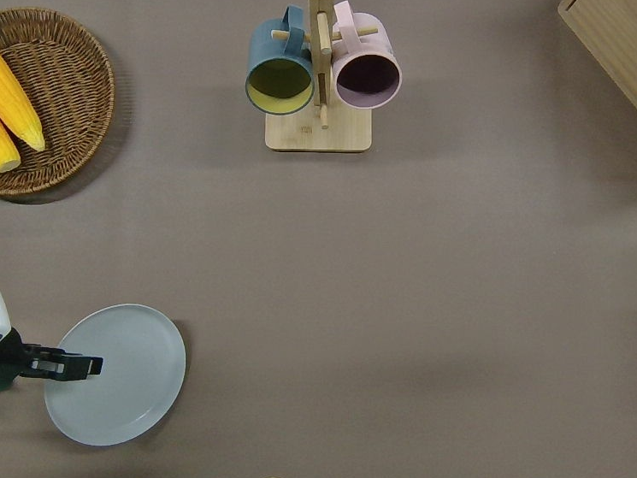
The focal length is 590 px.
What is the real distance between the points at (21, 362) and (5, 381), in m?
0.02
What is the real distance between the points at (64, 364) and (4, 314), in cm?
10.5
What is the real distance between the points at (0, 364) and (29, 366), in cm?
3.6
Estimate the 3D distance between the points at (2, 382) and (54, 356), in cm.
12.8
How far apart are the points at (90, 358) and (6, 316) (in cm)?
14.2
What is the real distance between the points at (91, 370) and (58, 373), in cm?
7.7
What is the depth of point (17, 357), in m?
0.64
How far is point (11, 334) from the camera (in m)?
0.64
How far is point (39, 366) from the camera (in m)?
0.65
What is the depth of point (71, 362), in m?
0.67
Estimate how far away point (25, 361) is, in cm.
64.3
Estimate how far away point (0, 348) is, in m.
0.62
